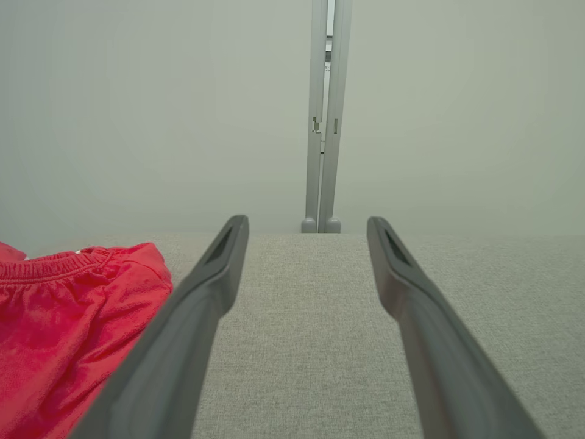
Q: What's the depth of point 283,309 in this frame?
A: 311 millimeters.
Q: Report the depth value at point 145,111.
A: 665 millimeters.
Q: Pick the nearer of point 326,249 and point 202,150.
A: Point 326,249.
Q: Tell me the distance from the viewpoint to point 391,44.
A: 624 millimeters.
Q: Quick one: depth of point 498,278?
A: 361 millimeters.
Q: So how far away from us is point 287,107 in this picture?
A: 677 millimeters.
